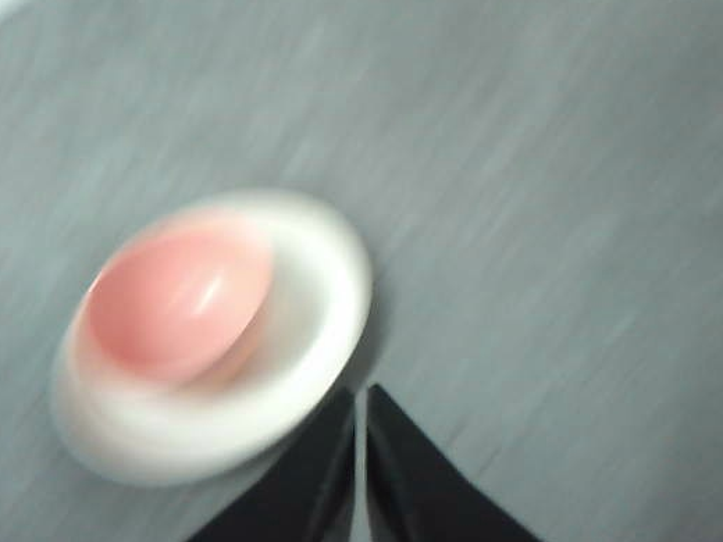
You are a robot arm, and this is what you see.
the surface at 499,328 z-depth:
40.5 cm
range the surface at 665,517 to the surface at 440,523:
30.2 cm
shallower of the surface at 665,517 and the surface at 95,252:
the surface at 665,517
